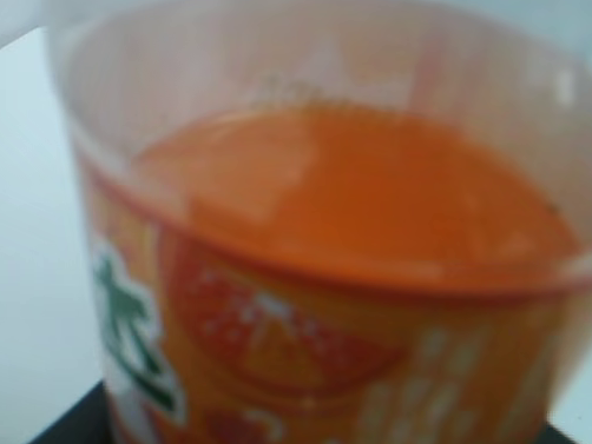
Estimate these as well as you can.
Q1. Work out how far the surface at (4, 113) is from the camera's viewpoint.
Options: 40.8 centimetres | 59.1 centimetres | 28.2 centimetres | 85.6 centimetres
A1. 40.8 centimetres

Q2. is the surface at (78, 137) nearer to camera compared to the surface at (7, 352)
Options: No | Yes
A2. No

Q3. Camera-to-surface at (53, 302) range?
Options: 55.4 centimetres | 27.6 centimetres
A3. 27.6 centimetres

Q4. Please report how much more distance separates the camera from the surface at (18, 289) than from the surface at (577, 410).
Options: 3.7 centimetres | 2.2 centimetres | 1.3 centimetres
A4. 3.7 centimetres

Q5. The surface at (71, 360) is how far from the camera?
Options: 36.3 centimetres | 17.3 centimetres | 25.1 centimetres | 12.0 centimetres
A5. 25.1 centimetres

